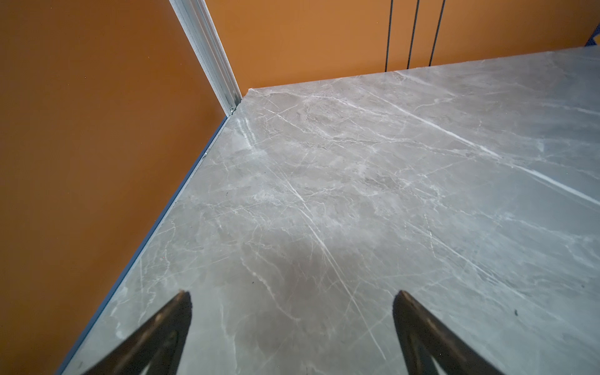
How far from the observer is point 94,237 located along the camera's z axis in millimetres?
266

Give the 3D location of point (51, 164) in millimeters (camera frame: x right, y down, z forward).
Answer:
(-262, -20, 228)

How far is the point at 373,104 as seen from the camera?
338 mm

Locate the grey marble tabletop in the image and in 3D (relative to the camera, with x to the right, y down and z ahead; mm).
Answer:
[373,181], at (95, -2, 244)

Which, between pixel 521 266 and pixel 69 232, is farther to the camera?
pixel 69 232

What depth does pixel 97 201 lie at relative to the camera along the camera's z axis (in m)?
0.268

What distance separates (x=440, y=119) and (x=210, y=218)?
327 mm

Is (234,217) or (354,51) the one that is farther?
(354,51)

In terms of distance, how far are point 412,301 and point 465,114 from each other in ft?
0.957

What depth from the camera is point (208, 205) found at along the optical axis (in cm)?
28.4

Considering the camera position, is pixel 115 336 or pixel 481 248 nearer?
pixel 481 248

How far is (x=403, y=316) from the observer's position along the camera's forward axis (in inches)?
3.55

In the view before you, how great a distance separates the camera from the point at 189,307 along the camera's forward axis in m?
0.092

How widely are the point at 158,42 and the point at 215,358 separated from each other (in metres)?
0.420

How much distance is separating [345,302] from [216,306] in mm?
119

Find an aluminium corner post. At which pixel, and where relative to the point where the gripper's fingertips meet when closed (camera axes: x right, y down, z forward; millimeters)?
(211, 55), offset (-166, -298, 338)

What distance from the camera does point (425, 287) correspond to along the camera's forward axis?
0.168 metres

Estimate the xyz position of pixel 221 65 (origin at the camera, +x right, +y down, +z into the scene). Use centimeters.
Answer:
(-15.3, -23.9, 45.2)

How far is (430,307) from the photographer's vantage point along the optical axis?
0.159 m
